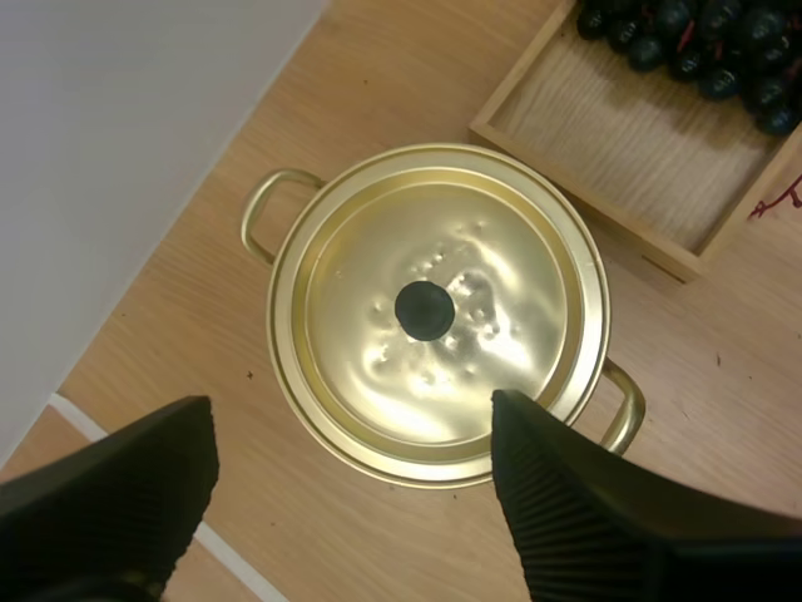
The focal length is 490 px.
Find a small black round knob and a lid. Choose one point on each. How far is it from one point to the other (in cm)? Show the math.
Small black round knob: pixel (424, 306), depth ≈ 21.6 cm
Lid: pixel (503, 312), depth ≈ 23.7 cm
Offset in the image plane ≈ 3.9 cm
Depth offset = 23.7 - 21.6 = 2.1 cm
Distance = √(offset in the image plane² + depth offset²) = √(3.9² + 2.1²) = 4.4 cm
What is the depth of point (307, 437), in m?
0.322
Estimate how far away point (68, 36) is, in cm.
22.4
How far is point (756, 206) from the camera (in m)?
0.283
